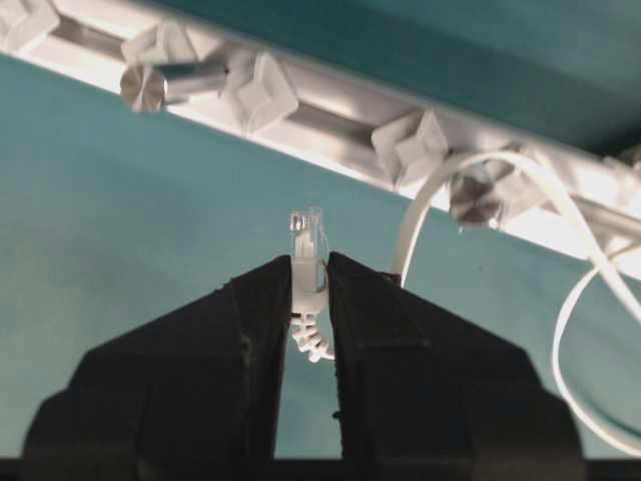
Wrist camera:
Operator: Is it the case that the grey post @ column 480, row 196 is closer to the camera than the spot at column 66, row 344? (Y/N)
Robot: Y
Operator: How far into the scene is the spot at column 285, row 27, counting from the camera?
Robot: approximately 0.226 m
Operator: Next, the distance between the grey post @ column 480, row 196 and the spot at column 203, row 411.
Robot: approximately 0.097 m
